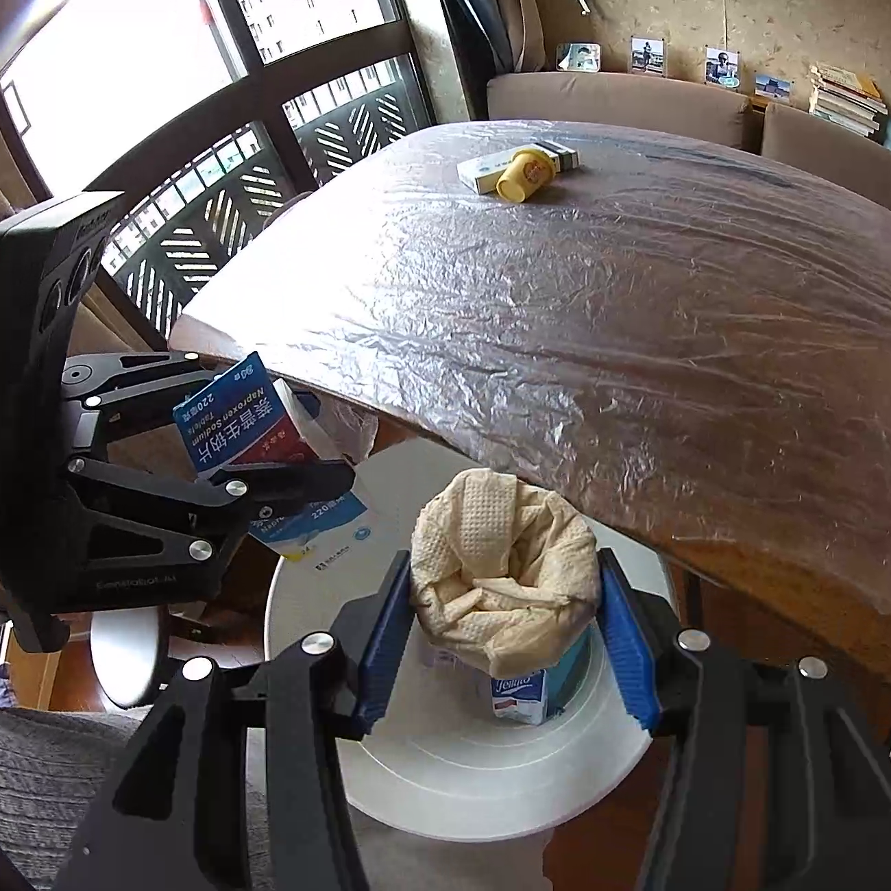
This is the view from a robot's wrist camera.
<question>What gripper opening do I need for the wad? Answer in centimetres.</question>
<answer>approximately 5.3 centimetres</answer>
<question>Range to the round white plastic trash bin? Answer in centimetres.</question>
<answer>approximately 23.8 centimetres</answer>
